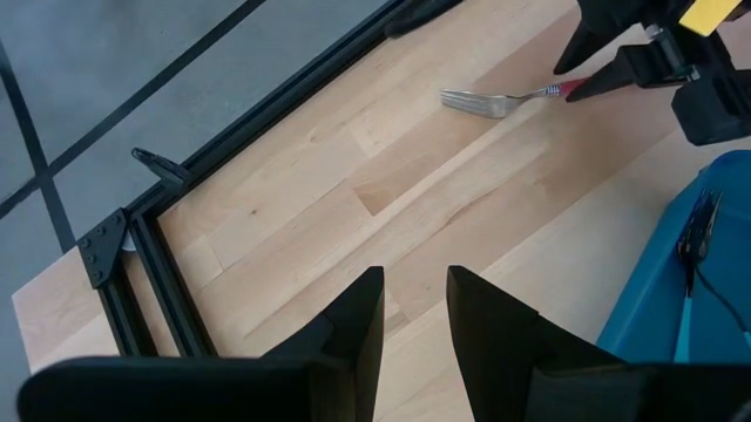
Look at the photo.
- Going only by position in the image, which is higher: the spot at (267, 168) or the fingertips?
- In the image, the spot at (267, 168) appears higher than the fingertips.
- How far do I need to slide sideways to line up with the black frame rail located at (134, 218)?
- Probably 26.0 cm to the left.
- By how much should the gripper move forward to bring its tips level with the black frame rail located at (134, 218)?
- About 26.2 cm.
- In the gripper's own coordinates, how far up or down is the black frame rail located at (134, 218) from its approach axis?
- It's 7.9 cm down in the gripper's frame.
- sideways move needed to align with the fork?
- About 8.8 cm to the right, I think.
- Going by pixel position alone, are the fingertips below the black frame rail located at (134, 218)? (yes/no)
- Yes.
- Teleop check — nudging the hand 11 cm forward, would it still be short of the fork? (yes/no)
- Yes
